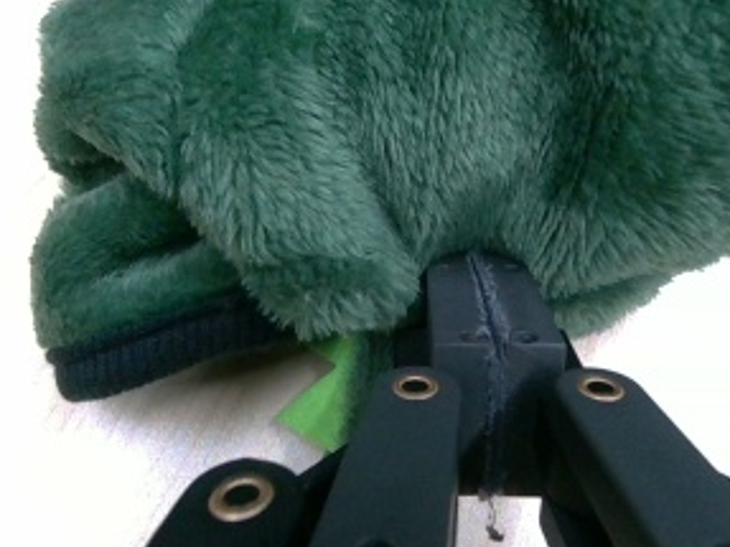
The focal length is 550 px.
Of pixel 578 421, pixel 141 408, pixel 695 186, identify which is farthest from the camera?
pixel 141 408

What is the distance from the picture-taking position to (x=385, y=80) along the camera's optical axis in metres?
0.095

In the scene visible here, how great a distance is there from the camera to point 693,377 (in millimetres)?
115

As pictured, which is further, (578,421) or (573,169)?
(573,169)

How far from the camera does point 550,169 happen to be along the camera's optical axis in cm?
9.8

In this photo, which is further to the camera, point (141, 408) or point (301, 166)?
point (141, 408)

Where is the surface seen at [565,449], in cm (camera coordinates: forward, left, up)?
(6.6, -2.5, -2.2)

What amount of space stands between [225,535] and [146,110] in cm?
7.2

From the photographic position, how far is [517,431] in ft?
0.256

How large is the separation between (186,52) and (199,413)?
6.9 cm

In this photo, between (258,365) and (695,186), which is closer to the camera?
(695,186)

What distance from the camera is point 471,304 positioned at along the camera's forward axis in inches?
3.28

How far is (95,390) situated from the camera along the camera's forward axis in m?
0.110

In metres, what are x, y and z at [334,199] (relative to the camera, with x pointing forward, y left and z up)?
(0.097, 0.005, 0.013)

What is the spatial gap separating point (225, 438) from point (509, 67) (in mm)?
89

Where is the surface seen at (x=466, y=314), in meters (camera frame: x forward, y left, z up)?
(0.081, -0.015, -0.006)

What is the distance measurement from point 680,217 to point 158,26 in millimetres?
96

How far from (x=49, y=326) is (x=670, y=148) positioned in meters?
0.117

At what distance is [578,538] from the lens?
0.217ft

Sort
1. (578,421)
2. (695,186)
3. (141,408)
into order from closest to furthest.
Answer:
1. (578,421)
2. (695,186)
3. (141,408)

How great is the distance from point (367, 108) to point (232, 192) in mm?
27

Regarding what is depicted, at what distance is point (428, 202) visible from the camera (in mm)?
102

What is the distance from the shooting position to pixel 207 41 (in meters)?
0.099
